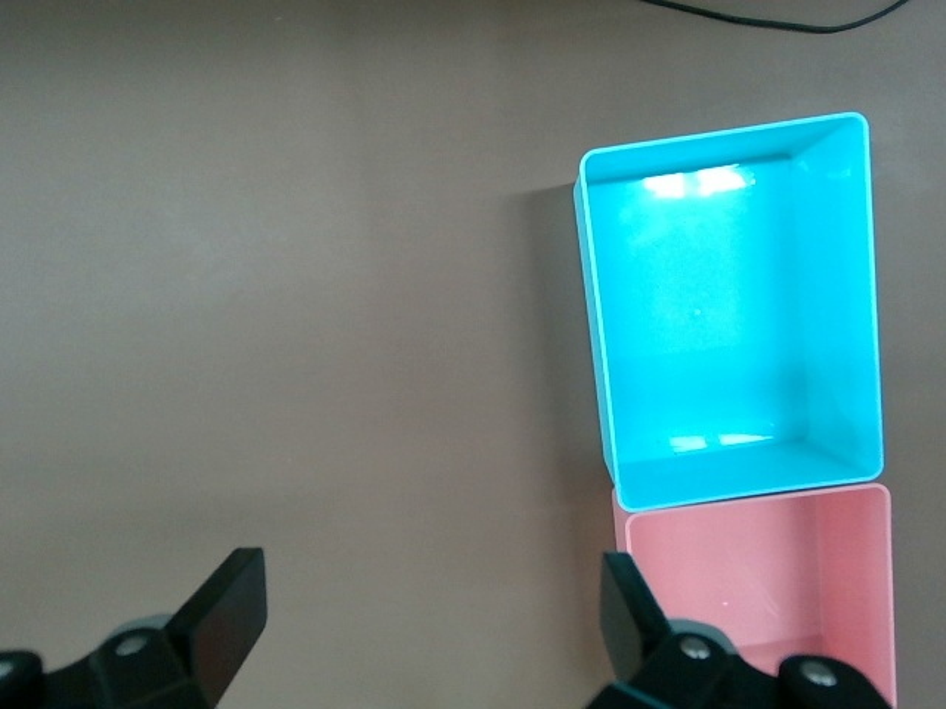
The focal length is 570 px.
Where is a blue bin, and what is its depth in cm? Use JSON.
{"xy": [727, 240], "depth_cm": 56.9}
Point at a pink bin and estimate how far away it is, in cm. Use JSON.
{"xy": [790, 572], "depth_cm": 60.2}
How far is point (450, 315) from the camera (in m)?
0.582
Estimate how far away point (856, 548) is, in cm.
54.3
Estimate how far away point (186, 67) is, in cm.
55.1
